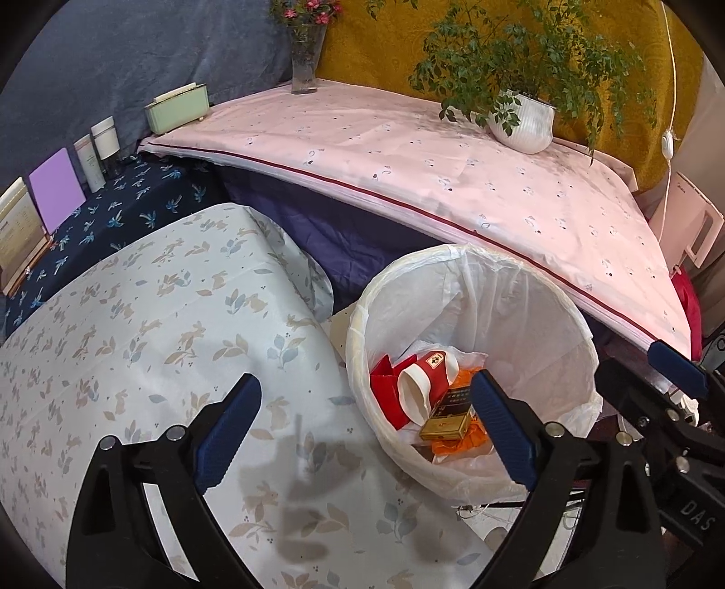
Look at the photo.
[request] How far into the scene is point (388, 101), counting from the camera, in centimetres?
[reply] Roughly 69.5 cm
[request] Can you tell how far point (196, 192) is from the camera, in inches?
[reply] Roughly 23.5 in
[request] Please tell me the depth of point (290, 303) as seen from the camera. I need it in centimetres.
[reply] Roughly 25.1 cm
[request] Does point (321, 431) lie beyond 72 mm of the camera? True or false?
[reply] True
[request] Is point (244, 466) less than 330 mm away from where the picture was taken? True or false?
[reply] True
